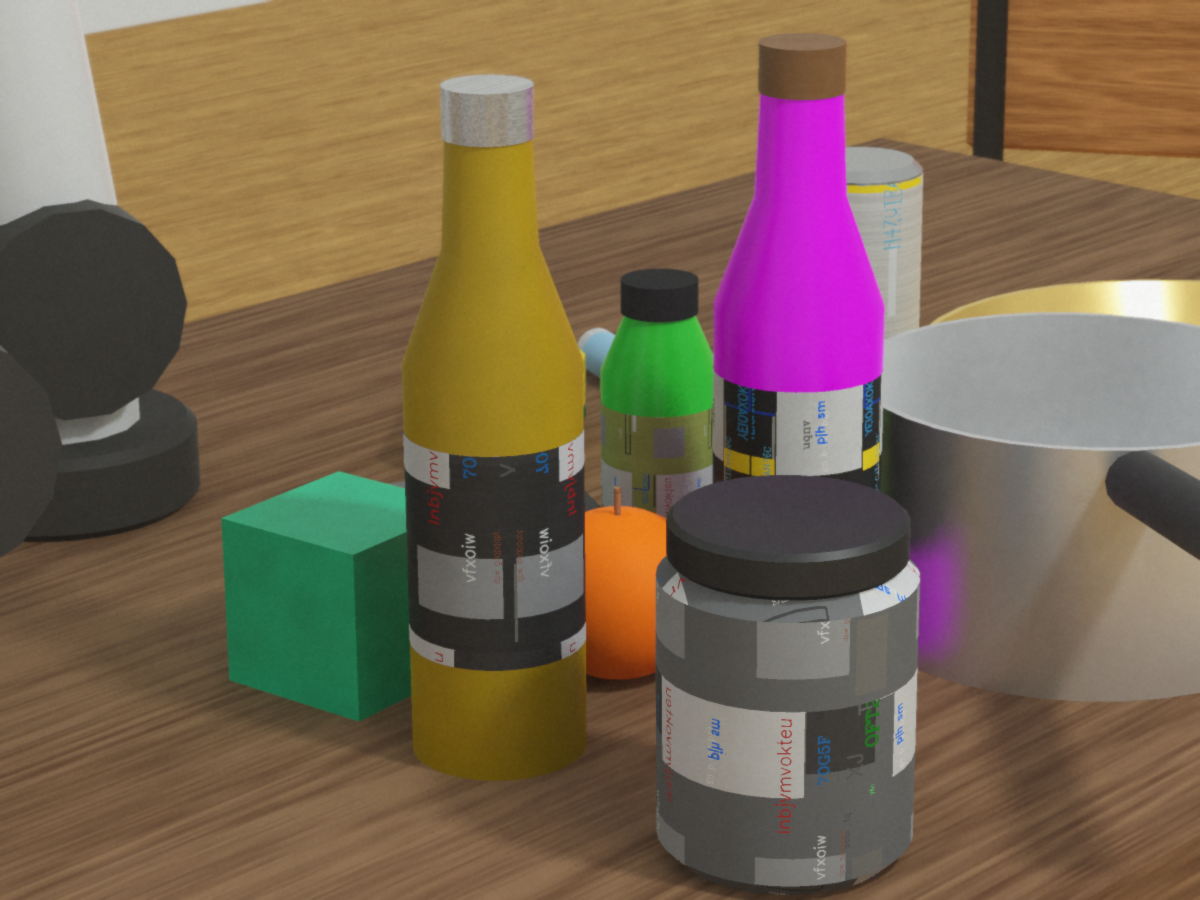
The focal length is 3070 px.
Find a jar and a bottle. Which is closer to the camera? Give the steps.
Jar: pixel (786, 683), depth ≈ 92.2 cm
Bottle: pixel (657, 394), depth ≈ 117.0 cm
Comparison: 92.2 < 117.0
Closer: jar
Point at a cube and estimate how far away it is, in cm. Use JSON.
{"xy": [321, 595], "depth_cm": 107.4}
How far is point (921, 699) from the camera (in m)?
1.094
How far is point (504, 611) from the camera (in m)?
1.012
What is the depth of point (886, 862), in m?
0.956
